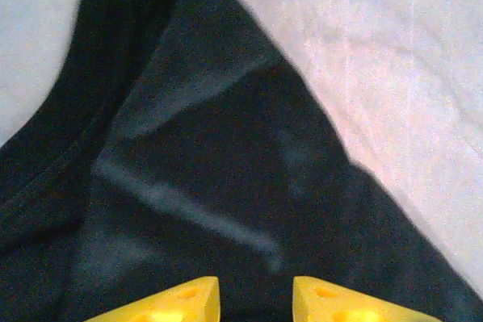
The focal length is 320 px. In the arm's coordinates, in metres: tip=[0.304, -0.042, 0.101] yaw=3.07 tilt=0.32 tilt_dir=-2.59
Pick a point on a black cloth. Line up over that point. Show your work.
Black cloth: at (178, 158)
Going straight down, the gripper lands at: (217, 205)
Error right in the image ≈ -0.017 m
Error up in the image ≈ 0.025 m
Image right, in the arm's axes = (cos(yaw), sin(yaw)) = (cos(3.07), sin(3.07)) = (-0.997, 0.072)
Image up, in the arm's axes = (-sin(yaw), cos(yaw)) = (-0.072, -0.997)
Move = error right * image right + error up * image up = -0.017 * (-0.997, 0.072) + 0.025 * (-0.072, -0.997) = (0.015, -0.026) m
Target = tip + move = (0.304, -0.042) + (0.015, -0.026) = (0.319, -0.068) m
Distance to move = sqrt(0.015^2 + (-0.026)^2) = 0.030 m
Already lined up (within 0.02 m)? 0.030 >= 0.02, so no
